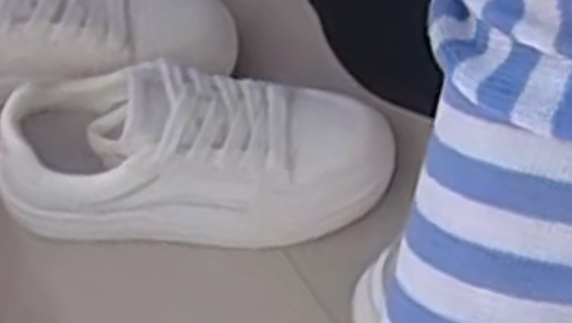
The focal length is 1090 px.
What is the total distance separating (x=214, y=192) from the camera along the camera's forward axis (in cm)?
61.5

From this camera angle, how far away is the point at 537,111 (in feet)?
0.620

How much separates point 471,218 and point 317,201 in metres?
0.433

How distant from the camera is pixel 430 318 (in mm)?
207

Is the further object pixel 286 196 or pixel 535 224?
pixel 286 196

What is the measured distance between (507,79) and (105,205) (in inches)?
17.87

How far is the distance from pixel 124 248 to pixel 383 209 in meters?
0.159

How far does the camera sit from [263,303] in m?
0.639

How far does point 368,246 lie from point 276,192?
69mm

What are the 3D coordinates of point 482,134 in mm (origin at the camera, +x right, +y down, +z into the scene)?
(36, -5, 201)

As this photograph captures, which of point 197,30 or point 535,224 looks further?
point 197,30

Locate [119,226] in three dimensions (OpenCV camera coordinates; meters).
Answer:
(-0.099, 0.039, 0.647)

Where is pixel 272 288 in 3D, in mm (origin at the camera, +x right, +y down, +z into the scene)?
(-8, 75, 642)

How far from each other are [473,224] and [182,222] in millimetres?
448

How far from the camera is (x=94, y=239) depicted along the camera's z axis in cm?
65.8

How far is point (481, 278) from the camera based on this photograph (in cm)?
19.9

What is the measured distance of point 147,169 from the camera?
597 mm

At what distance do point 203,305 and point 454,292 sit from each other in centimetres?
44.4

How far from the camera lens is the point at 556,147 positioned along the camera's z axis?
190mm

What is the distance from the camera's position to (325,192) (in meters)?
0.633
